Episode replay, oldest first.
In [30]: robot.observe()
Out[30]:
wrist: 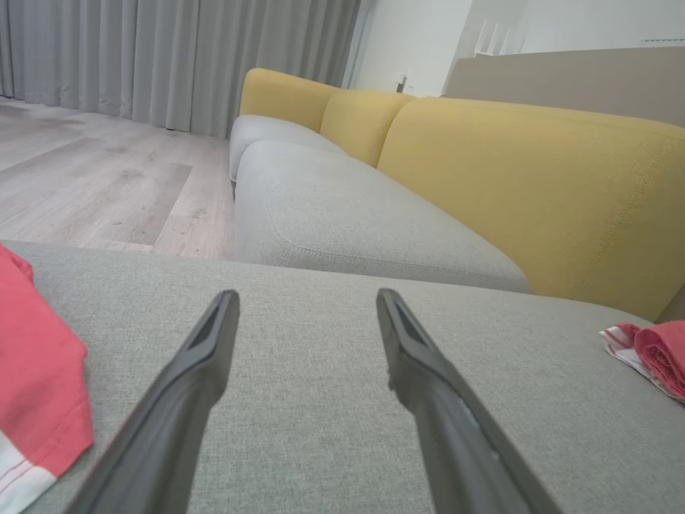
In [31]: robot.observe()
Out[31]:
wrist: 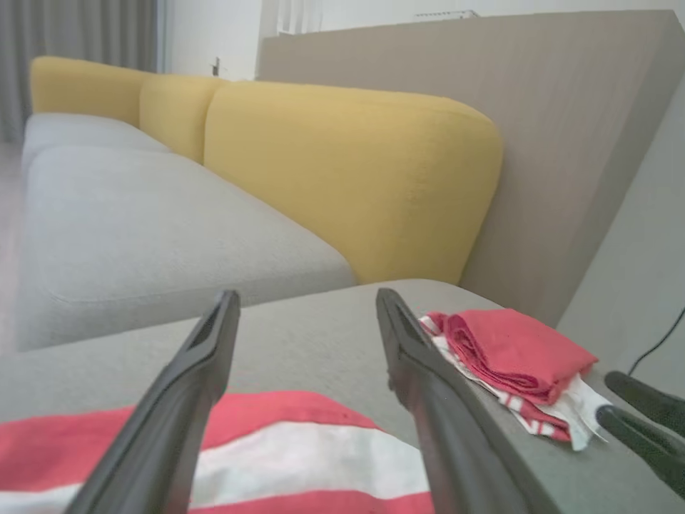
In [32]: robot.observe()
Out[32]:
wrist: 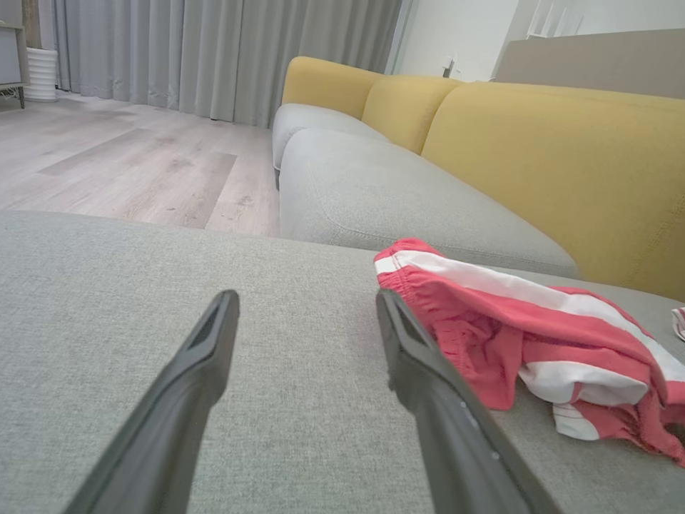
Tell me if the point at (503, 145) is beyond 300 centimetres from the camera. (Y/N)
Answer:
N
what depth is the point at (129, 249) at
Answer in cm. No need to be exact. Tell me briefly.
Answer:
Roughly 30 centimetres from the viewpoint.
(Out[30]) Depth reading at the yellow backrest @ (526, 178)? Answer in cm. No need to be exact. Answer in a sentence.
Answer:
The yellow backrest @ (526, 178) sits about 86 centimetres away.
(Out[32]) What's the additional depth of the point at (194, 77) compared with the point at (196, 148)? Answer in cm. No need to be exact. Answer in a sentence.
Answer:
The point at (194, 77) is 104 centimetres farther back.
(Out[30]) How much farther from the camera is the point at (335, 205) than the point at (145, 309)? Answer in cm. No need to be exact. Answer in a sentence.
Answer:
The point at (335, 205) is farther by 48 centimetres.
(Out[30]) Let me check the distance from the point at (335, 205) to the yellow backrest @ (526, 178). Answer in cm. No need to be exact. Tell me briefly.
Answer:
Best guess: 47 centimetres.
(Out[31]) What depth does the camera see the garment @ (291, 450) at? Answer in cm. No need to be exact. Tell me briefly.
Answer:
Approximately 16 centimetres.
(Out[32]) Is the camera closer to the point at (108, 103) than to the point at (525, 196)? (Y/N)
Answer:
N
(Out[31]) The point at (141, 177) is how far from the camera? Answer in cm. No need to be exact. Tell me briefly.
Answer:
Maybe 87 centimetres.
